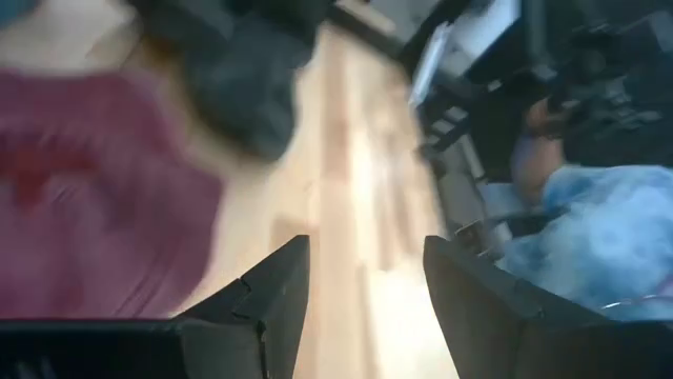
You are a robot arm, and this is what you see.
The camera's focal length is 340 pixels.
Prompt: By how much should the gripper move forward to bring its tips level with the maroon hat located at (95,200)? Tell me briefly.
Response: The approach-axis offset between the TCP and the maroon hat located at (95,200) is 11.8cm.

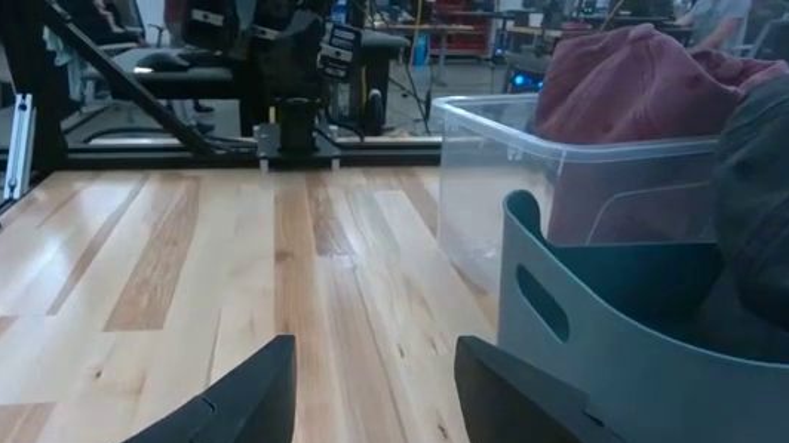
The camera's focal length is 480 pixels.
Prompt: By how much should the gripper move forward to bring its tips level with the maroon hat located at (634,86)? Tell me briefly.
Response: The approach-axis offset between the TCP and the maroon hat located at (634,86) is 28.9cm.

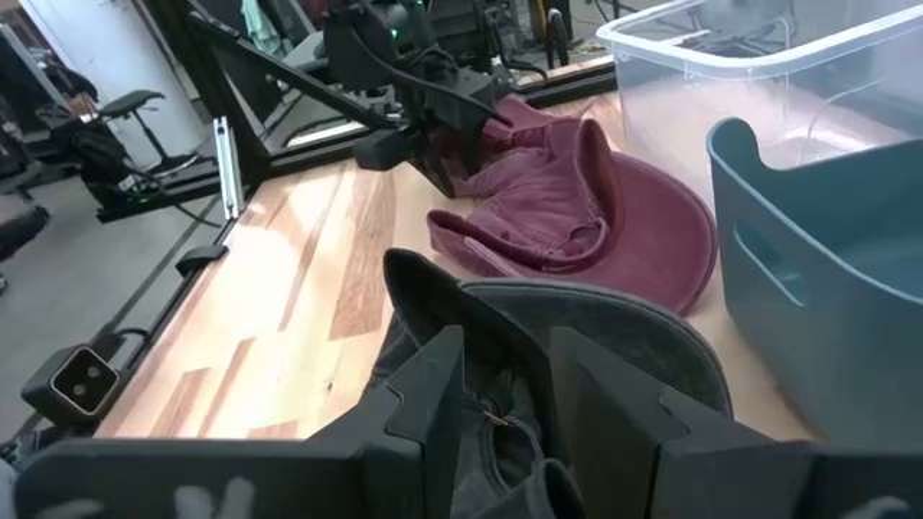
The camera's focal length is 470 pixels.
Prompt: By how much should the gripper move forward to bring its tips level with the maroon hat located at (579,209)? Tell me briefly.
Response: The approach-axis offset between the TCP and the maroon hat located at (579,209) is 30.9cm.

